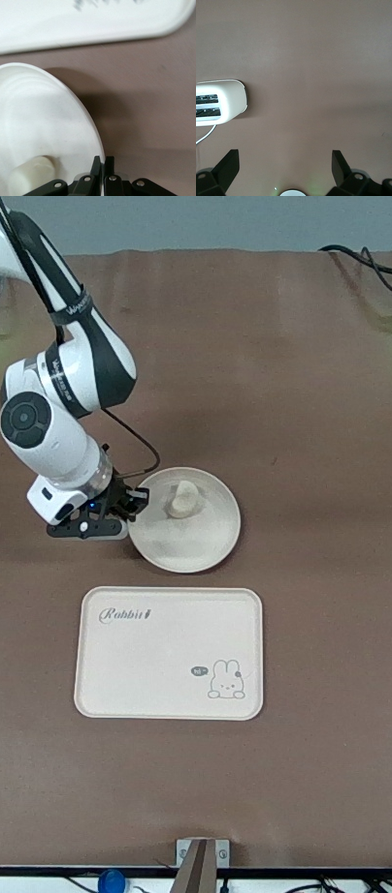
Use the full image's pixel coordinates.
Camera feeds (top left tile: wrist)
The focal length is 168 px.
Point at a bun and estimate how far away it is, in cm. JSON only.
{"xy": [30, 175], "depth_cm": 18.3}
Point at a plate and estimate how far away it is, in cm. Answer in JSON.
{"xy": [27, 117], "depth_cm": 19.4}
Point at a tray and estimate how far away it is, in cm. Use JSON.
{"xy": [83, 21], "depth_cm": 17.5}
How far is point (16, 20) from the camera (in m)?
0.195
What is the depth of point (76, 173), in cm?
18.6
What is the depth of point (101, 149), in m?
0.155
